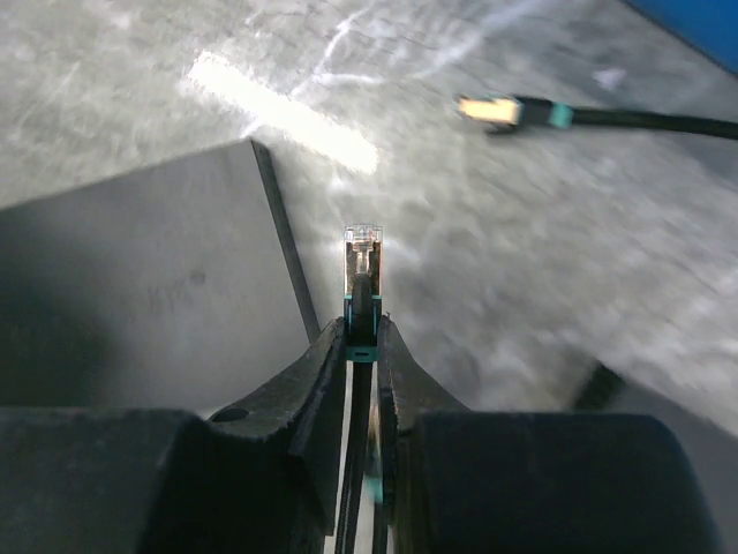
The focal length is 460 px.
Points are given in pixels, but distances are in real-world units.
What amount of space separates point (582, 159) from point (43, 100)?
23.1cm

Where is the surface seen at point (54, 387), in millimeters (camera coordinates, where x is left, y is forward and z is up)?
(131, 183, -46)

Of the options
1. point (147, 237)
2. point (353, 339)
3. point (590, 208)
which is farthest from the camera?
point (590, 208)

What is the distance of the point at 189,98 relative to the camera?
190 mm

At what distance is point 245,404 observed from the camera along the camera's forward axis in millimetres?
81

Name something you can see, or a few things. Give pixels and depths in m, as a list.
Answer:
- plug [362, 257]: 0.140 m
- box [138, 287]: 0.176 m
- desk [554, 266]: 0.198 m

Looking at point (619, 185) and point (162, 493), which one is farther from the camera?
point (619, 185)

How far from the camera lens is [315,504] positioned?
78 mm

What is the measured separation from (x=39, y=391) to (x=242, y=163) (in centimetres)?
12.6

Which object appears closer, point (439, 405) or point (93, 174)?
point (439, 405)

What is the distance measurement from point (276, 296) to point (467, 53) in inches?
4.96

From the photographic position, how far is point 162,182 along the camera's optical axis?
17.0cm

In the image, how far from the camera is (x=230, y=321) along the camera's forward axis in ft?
0.584

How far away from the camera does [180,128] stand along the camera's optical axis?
7.57 inches

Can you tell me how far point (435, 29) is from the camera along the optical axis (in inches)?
7.30

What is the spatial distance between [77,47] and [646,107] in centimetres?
24.0

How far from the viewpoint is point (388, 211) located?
0.196m

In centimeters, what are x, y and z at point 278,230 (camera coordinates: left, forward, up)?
(3.8, 17.4, 1.7)
